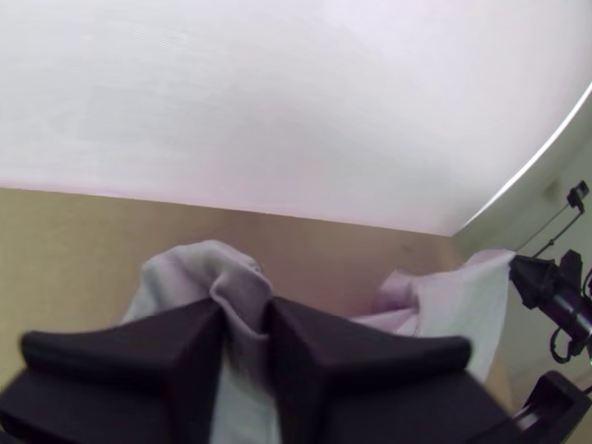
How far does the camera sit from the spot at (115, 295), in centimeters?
Approximately 17.2 cm
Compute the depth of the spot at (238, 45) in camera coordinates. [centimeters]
Approximately 17.5 cm
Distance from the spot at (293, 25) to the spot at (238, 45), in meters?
Approximately 0.044 m
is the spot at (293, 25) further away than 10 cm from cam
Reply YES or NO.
YES
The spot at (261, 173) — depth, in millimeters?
Approximately 293 mm
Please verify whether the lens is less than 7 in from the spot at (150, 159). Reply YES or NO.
NO
